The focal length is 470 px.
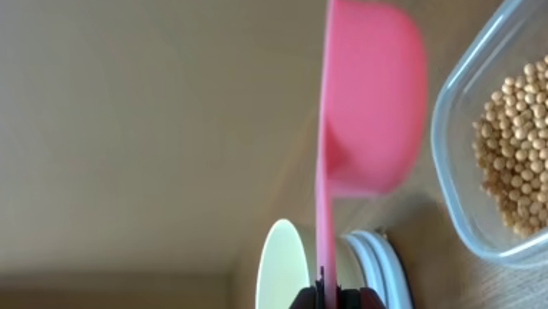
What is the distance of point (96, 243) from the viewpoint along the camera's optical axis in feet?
3.402

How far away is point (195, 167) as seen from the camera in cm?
83.8

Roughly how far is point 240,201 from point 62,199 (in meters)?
0.313

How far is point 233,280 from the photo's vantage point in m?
1.185

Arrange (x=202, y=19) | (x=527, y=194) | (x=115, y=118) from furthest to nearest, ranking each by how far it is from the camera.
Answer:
1. (x=115, y=118)
2. (x=202, y=19)
3. (x=527, y=194)

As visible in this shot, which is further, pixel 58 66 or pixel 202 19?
pixel 58 66

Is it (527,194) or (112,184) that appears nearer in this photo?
(527,194)

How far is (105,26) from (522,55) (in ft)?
1.614

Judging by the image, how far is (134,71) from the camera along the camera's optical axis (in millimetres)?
645

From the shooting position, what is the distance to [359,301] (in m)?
0.085

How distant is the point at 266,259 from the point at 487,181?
30.4 centimetres

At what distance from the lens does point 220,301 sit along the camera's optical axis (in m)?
1.189

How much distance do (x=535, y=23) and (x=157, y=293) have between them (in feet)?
3.606

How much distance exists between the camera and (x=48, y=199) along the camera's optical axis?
2.900 ft

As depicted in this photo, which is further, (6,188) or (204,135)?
(6,188)

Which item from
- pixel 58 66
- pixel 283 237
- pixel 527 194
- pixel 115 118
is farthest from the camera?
pixel 115 118

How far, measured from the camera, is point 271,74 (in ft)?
2.177

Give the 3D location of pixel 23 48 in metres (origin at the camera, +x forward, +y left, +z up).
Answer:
(0.603, 0.299, 0.129)

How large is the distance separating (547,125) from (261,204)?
0.755 metres

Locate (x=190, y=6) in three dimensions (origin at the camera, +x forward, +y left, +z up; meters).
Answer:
(0.564, 0.097, 0.175)

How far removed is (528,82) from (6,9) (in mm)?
551

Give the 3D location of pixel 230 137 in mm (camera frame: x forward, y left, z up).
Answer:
(776, 68, 28)

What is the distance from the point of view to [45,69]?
634 millimetres
